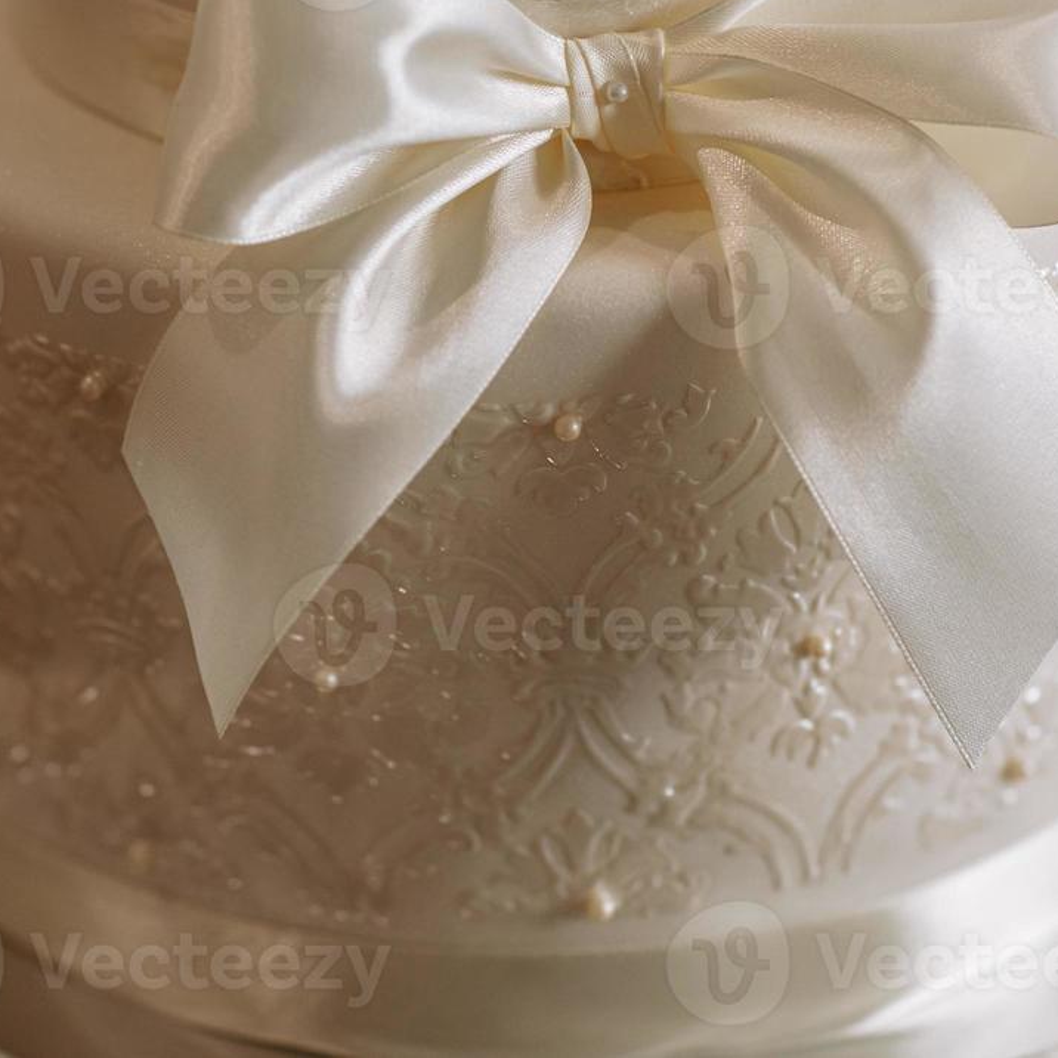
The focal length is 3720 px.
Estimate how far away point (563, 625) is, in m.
0.560
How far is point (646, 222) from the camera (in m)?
0.554
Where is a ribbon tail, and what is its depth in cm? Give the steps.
Position in the image: (928, 396)
Edges: (760, 110), (1046, 650)
Size in the image = sqrt((1046 - 760)**2 + (650 - 110)**2) = 611 px
Real size ~ 8.8 cm
Distance = focal length * real size / size in the image = 3720 * 8.8 / 611 = 53.6 cm
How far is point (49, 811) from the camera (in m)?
0.619
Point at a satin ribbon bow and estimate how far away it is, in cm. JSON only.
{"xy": [497, 212], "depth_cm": 54.0}
